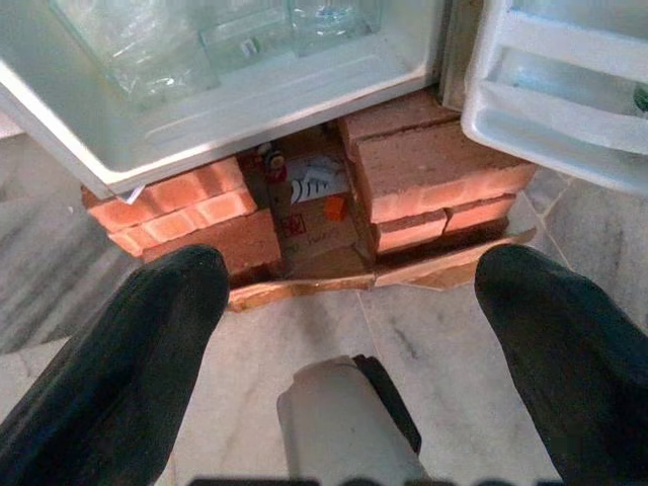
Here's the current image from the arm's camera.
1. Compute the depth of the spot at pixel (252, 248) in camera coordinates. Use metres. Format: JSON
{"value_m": 0.579}
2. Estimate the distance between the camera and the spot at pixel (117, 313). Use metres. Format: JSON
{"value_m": 0.066}
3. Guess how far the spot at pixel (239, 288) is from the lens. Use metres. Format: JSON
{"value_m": 0.585}
